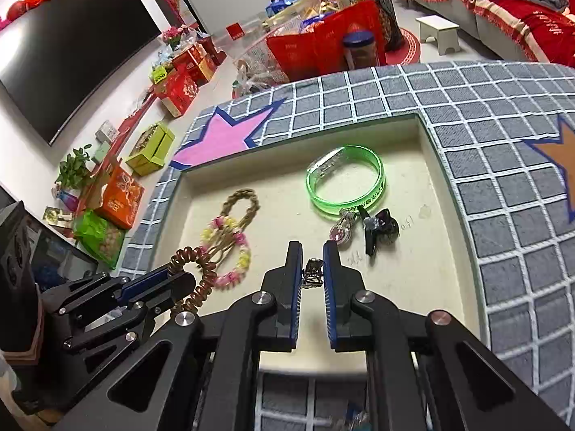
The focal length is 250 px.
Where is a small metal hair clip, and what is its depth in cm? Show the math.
Position in the image: (313, 273)
Edge pixels: (312, 258), (312, 288)
Apparent span = 288 - 258 = 30 px
Real span: about 1.7 cm
Depth = focal length * real span / apparent span = 250 * 1.7 / 30 = 14.2 cm
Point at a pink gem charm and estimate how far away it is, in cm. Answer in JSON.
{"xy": [342, 230], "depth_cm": 19.8}
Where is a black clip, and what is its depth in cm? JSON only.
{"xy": [380, 230], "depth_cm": 18.3}
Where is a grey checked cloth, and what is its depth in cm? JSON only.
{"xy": [520, 234], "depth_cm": 15.0}
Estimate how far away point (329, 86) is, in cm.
35.9
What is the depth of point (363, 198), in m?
0.204
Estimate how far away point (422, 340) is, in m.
0.063
